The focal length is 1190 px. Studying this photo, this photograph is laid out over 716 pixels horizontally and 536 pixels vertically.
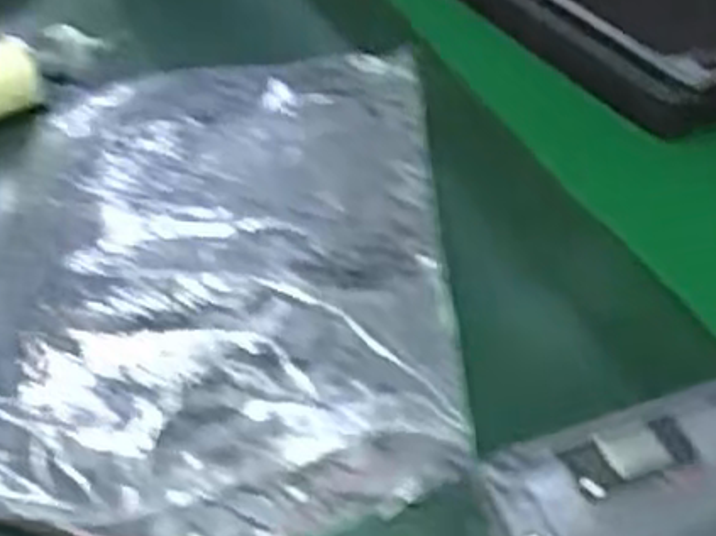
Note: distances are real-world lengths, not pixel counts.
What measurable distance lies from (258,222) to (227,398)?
7.8 centimetres

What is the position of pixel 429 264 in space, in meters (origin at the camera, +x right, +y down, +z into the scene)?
(0.029, -0.001, 0.480)

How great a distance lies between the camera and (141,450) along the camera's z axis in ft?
1.34

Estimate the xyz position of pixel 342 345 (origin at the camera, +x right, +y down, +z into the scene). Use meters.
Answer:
(-0.005, 0.028, 0.438)

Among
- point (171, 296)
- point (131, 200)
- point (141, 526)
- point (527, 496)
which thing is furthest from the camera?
point (131, 200)

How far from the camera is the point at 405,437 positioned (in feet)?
1.36

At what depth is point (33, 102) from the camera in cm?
59.5

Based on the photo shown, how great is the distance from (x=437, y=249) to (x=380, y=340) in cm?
6.6

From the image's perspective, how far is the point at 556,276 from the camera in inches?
18.84

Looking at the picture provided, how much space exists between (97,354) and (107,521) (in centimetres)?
6.5

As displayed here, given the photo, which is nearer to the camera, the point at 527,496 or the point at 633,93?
the point at 527,496

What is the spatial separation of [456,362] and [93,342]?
134mm

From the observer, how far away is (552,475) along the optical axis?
0.34m

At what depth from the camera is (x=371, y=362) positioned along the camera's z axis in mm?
433

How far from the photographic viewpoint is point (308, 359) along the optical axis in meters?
0.44

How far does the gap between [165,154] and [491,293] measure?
0.16 meters

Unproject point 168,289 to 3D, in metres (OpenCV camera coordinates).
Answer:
(-0.070, 0.008, 0.446)

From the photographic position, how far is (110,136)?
53.5 cm

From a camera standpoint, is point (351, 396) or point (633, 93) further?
point (633, 93)

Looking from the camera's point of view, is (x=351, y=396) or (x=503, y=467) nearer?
(x=503, y=467)

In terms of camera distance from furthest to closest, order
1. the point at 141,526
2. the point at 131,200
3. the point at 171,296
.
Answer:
1. the point at 131,200
2. the point at 171,296
3. the point at 141,526

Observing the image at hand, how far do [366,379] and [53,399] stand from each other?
0.11 metres

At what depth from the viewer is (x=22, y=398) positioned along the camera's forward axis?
422 mm
